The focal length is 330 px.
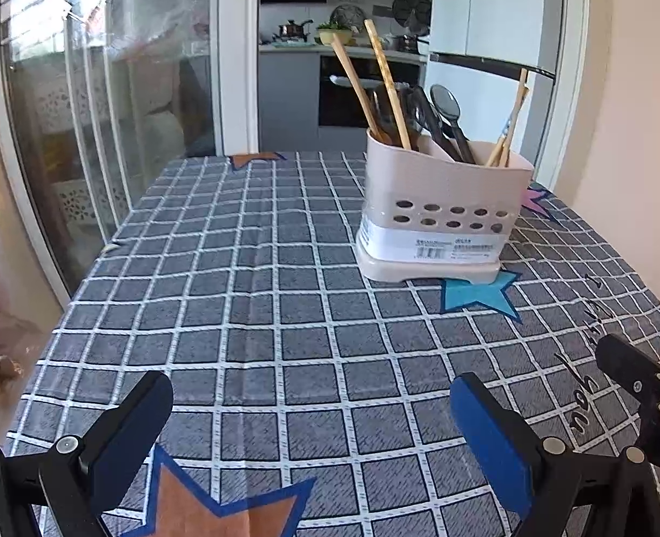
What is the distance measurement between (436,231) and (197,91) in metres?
0.559

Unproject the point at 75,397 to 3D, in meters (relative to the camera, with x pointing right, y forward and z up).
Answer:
(-0.197, 0.189, -0.099)

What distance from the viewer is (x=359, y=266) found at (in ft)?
1.086

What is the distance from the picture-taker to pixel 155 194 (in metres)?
0.468

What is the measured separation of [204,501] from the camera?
14.9 centimetres

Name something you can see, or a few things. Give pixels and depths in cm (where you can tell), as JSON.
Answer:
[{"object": "beige utensil holder", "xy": [442, 211], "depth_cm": 27.8}, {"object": "glass sliding door", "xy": [91, 125]}]

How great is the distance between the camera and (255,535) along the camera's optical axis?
13.7 centimetres

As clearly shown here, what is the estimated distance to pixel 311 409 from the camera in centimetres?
20.8

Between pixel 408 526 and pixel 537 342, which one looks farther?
pixel 537 342

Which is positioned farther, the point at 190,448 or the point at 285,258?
the point at 285,258

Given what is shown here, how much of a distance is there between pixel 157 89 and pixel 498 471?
76.7 cm

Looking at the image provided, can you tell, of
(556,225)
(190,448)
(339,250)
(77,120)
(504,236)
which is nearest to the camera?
(190,448)

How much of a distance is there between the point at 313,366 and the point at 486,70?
98.3 cm

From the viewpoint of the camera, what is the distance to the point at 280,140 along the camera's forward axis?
6.470 ft

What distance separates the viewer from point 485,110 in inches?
32.74

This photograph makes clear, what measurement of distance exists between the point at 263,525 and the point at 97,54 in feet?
2.554

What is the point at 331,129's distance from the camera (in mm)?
1942

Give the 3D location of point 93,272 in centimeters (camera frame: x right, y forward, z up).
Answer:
(-26.8, 30.9, -0.3)
